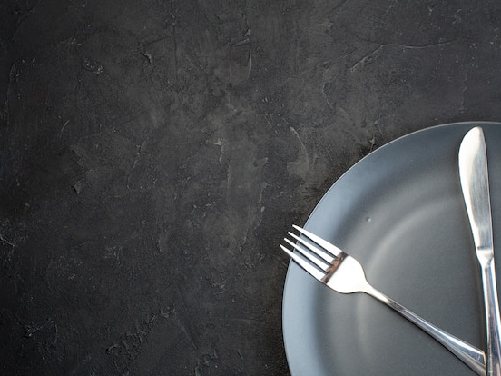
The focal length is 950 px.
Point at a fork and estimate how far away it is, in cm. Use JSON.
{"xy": [356, 282], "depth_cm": 65.0}
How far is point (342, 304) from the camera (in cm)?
65.3
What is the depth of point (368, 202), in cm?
65.5
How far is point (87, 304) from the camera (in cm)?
70.7
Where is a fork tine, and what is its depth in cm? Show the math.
Location: (319, 242)
Edge pixels: (293, 225), (339, 252)
Span in the image = sqrt((339 - 293)^2 + (252 - 225)^2) = 53 px
Real span: about 3.7 cm
Depth = focal length * real span / span in the image = 950 * 3.7 / 53 = 66.3 cm
